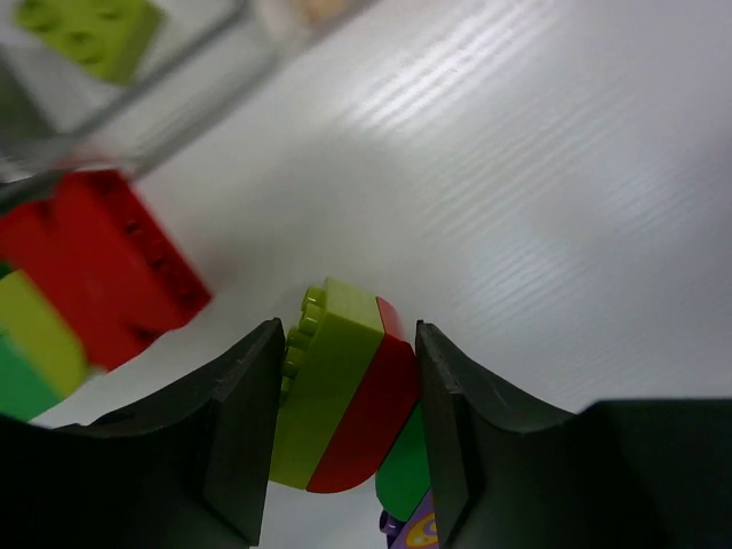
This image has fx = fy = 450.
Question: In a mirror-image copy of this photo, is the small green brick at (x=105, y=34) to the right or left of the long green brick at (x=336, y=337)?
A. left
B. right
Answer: B

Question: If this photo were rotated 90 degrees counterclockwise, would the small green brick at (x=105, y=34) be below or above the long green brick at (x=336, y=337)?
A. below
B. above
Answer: A

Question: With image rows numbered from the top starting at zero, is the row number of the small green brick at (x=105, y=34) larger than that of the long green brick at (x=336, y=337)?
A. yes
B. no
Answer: B

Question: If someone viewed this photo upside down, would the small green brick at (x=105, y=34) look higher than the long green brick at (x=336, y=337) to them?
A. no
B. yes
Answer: A

